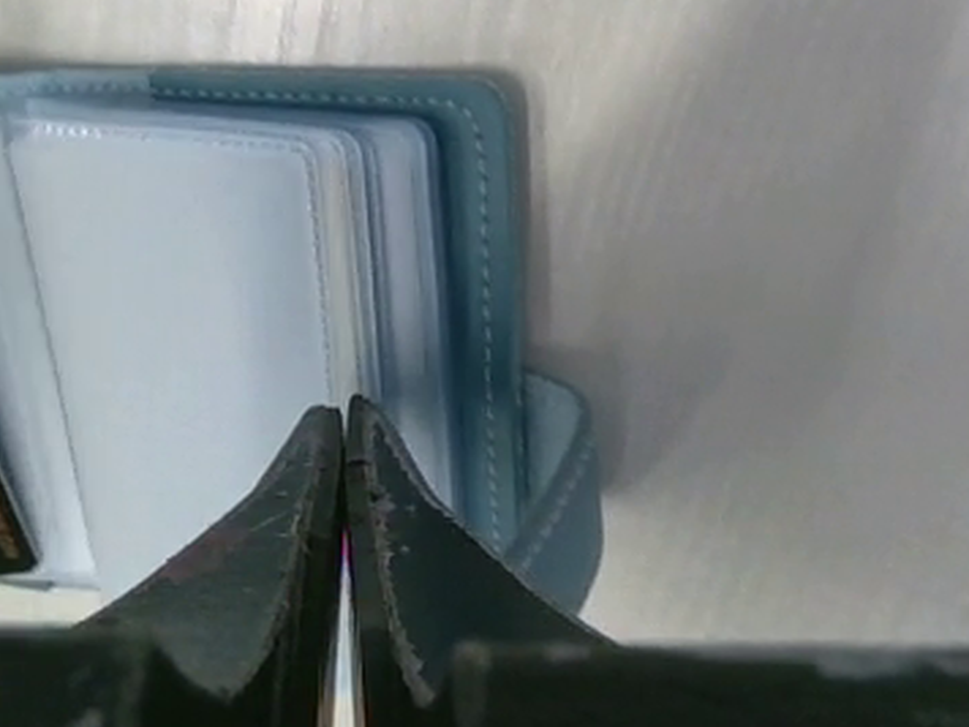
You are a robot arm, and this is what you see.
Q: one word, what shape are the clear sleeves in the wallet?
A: Rectangular
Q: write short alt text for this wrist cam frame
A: Dark gripper fingers over an open teal stitched wallet with clear plastic sleeves on a pale surface.
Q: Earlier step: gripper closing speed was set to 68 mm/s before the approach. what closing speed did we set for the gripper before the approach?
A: 68 mm/s
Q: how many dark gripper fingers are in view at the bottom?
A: There are two gripper fingers.
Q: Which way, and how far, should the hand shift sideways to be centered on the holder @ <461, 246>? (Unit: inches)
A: Right: 0.6 in.
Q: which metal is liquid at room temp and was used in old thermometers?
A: Mercury
